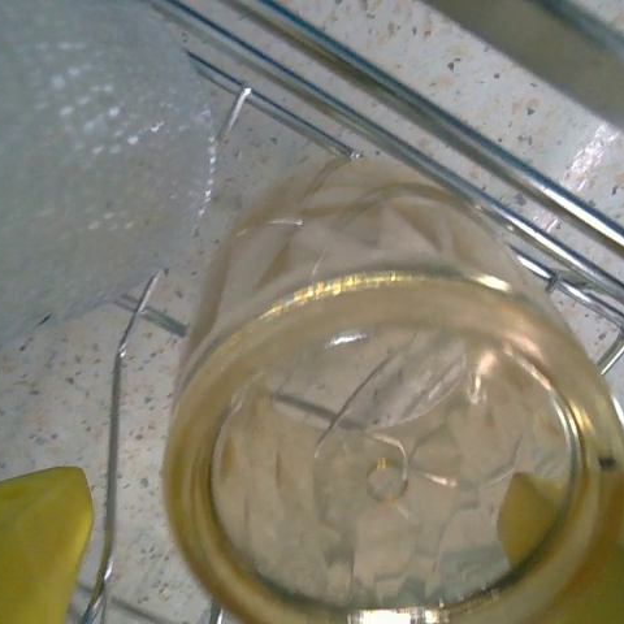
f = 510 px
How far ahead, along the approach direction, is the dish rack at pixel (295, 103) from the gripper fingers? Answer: About 8.6 centimeters.
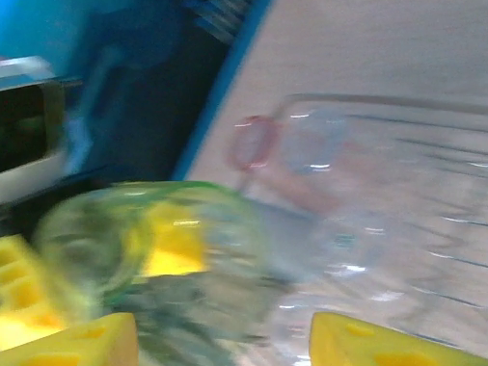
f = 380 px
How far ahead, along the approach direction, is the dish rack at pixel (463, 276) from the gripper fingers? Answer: About 20.1 centimeters.
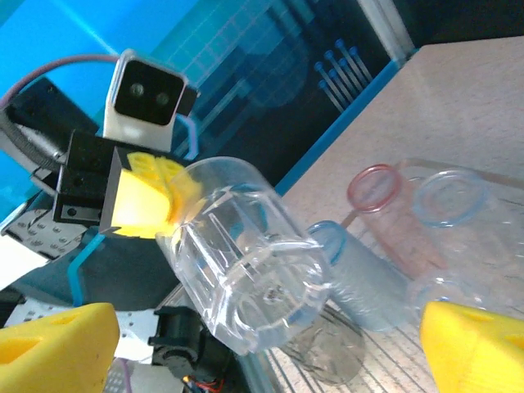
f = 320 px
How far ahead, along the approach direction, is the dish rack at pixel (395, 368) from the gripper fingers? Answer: About 18.0 centimeters.
